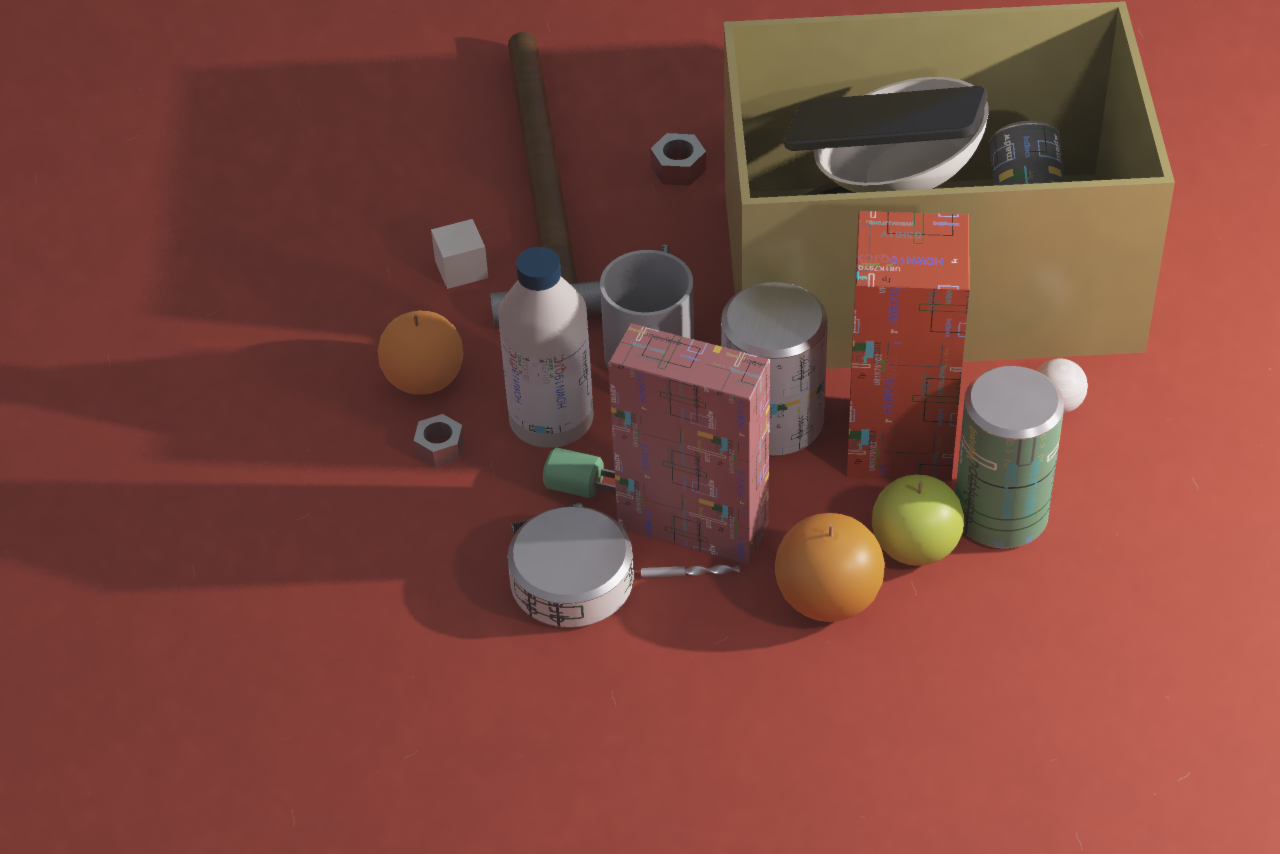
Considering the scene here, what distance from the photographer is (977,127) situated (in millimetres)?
1783

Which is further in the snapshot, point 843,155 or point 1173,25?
point 1173,25

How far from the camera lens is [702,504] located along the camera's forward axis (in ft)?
5.591

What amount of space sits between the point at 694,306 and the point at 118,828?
594 millimetres

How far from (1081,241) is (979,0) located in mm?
439

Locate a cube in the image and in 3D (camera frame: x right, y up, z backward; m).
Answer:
[459, 253], at (-0.137, 0.132, -1.903)

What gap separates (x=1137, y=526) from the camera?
5.729 feet

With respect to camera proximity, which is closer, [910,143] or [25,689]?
[25,689]

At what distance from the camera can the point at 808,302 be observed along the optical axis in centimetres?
174.9

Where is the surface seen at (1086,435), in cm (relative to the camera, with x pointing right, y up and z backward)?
(32.2, -0.6, -180.4)

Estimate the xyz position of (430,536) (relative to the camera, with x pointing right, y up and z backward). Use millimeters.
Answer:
(-147, -77, -1760)

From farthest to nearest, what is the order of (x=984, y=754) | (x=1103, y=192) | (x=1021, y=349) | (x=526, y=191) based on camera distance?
(x=526, y=191) > (x=1021, y=349) > (x=1103, y=192) > (x=984, y=754)

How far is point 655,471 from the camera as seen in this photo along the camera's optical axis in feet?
5.570

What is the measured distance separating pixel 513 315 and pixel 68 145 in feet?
1.704

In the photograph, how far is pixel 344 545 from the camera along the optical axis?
5.764 feet

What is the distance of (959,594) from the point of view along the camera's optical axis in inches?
67.35

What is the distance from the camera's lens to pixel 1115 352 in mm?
1856

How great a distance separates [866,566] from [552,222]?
0.432 metres
